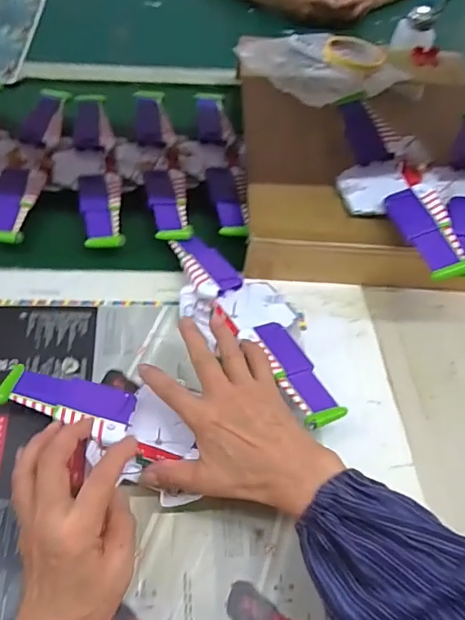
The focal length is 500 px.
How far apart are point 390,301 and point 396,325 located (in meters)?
0.032

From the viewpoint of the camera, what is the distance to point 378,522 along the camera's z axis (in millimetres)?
327

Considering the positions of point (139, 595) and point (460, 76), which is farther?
point (460, 76)

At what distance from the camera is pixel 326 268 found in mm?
568

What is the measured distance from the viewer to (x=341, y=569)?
0.318 metres

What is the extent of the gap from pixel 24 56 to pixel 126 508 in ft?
2.500

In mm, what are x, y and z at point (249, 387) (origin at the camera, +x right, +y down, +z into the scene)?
(13, 64, 411)

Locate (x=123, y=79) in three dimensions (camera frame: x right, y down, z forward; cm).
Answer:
(-17.1, -35.7, 79.0)

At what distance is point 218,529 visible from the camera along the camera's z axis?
407mm

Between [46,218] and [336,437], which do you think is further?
[46,218]

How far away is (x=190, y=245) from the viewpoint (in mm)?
567

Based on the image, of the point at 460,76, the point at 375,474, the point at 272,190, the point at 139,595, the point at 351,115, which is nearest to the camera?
the point at 139,595

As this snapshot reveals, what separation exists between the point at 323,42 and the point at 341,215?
1.162ft

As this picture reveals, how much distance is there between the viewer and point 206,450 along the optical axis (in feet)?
1.269

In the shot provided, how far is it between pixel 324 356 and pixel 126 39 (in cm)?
71.0

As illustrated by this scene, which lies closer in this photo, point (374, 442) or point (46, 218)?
point (374, 442)

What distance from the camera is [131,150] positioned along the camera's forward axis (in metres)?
0.655

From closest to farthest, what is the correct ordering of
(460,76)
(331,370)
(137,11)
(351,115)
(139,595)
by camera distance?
(139,595)
(331,370)
(351,115)
(460,76)
(137,11)

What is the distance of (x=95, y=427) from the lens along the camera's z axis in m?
0.414

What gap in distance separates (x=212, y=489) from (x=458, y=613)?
177 millimetres

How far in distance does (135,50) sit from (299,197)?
1.701ft

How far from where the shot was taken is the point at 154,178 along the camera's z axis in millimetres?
626

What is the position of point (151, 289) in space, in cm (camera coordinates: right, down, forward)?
(-9.0, -2.2, 54.6)
